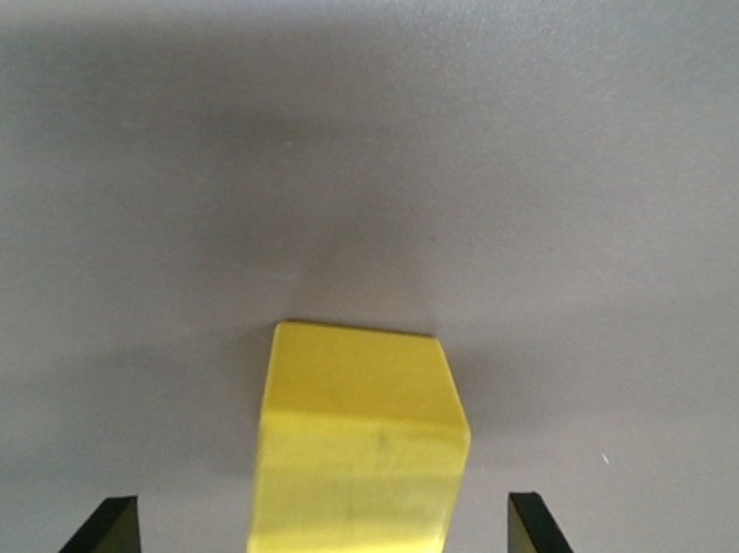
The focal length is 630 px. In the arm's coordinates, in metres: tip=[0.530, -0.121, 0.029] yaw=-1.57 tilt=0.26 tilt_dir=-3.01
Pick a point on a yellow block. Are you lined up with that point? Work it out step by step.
Yellow block: at (363, 445)
Going straight down, the gripper lands at: (324, 505)
Offset right in the image ≈ 0.010 m
Offset up in the image ≈ 0.029 m
Image right, in the arm's axes = (cos(yaw), sin(yaw)) = (cos(-1.57), sin(-1.57)) = (0.001, -1.000)
Image up, in the arm's axes = (-sin(yaw), cos(yaw)) = (1.000, 0.001)
Move = offset right · image right + offset up · image up = 0.010 · (0.001, -1.000) + 0.029 · (1.000, 0.001) = (0.029, -0.010) m
Goal = tip + move = (0.530, -0.121) + (0.029, -0.010) = (0.559, -0.131) m
Length of the move = √(0.029² + (-0.010)²) = 0.031 m
Lined up (within 0.02 m)? 0.031 ≥ 0.02, so no
